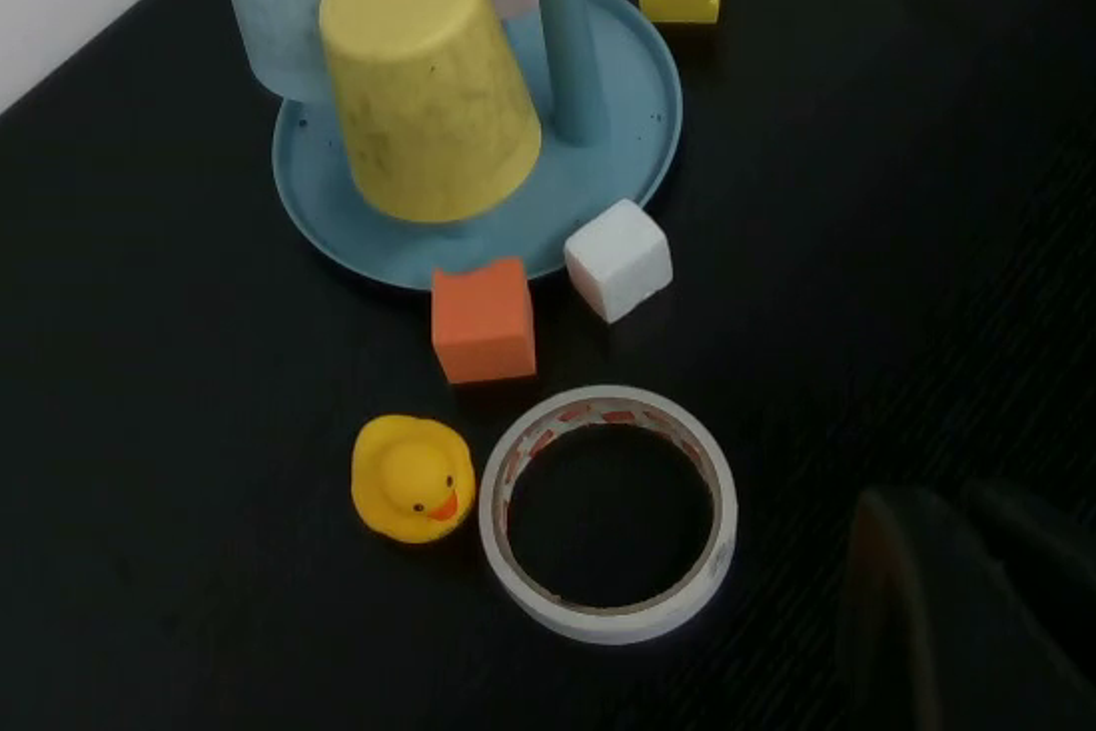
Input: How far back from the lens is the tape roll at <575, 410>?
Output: Maybe 47.8 centimeters.
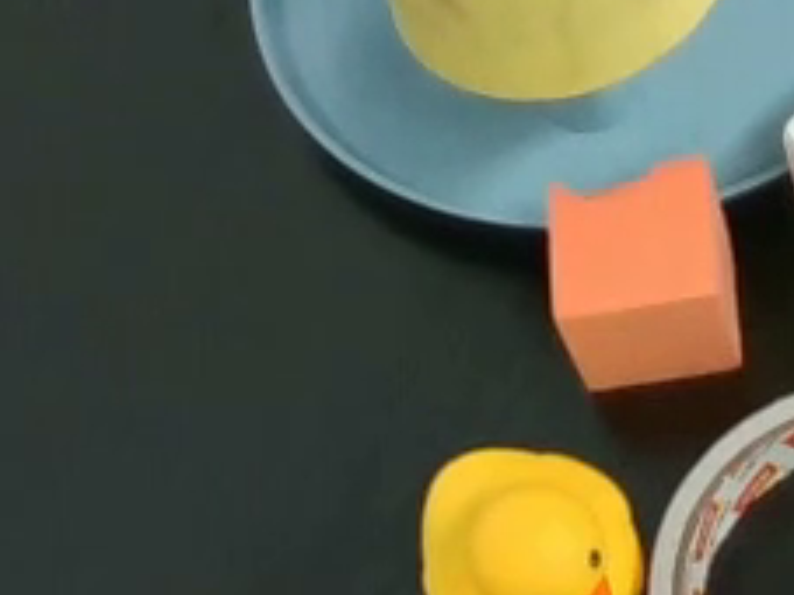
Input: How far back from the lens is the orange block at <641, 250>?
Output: Maybe 47.5 centimeters.
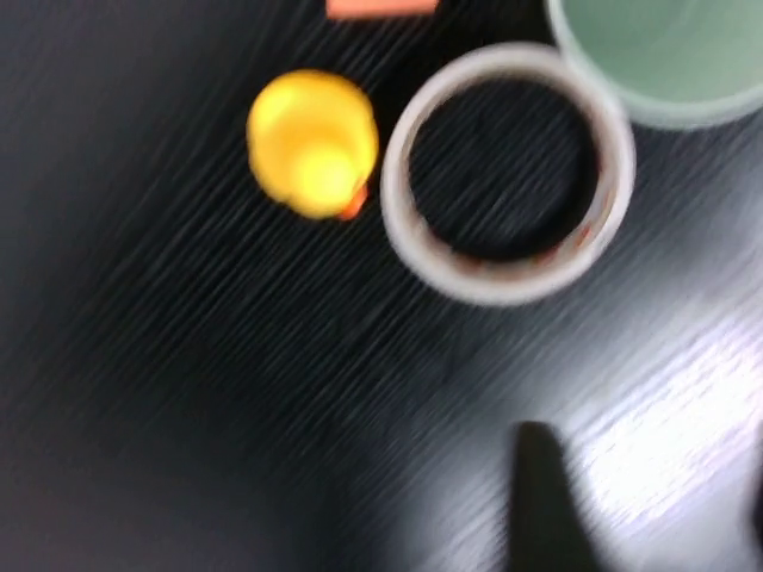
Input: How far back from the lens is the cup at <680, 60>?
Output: Maybe 27.9 centimeters.
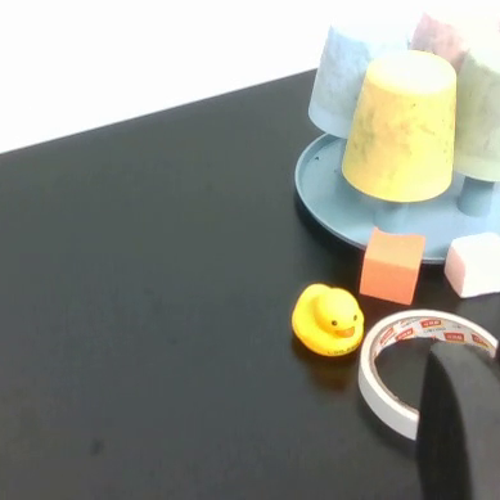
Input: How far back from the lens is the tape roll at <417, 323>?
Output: Maybe 53.1 centimeters.
